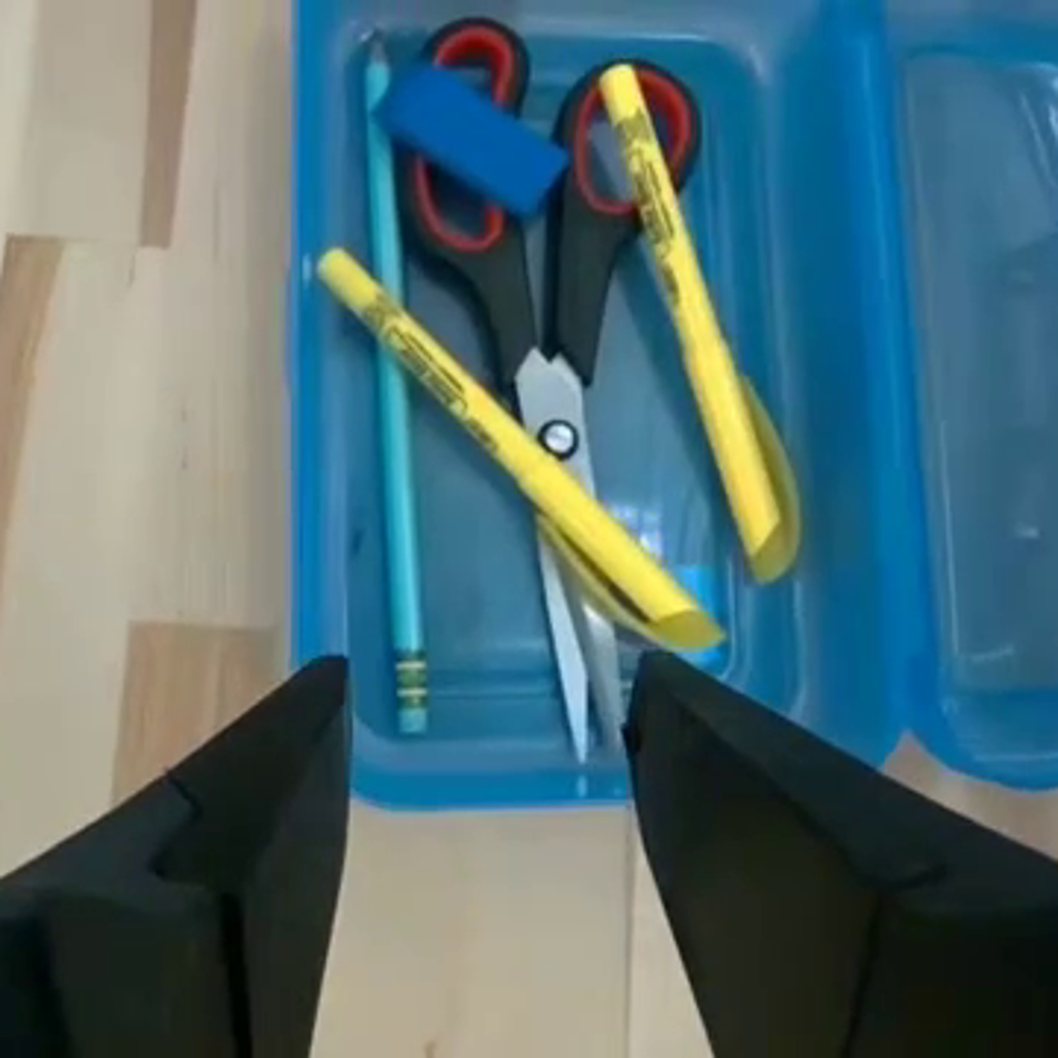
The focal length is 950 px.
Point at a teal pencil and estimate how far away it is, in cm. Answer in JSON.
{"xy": [392, 412], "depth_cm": 24.5}
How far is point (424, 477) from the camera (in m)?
0.249
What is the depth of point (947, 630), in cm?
25.4
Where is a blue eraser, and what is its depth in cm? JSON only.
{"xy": [462, 133], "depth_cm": 24.4}
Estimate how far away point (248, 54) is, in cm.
26.4
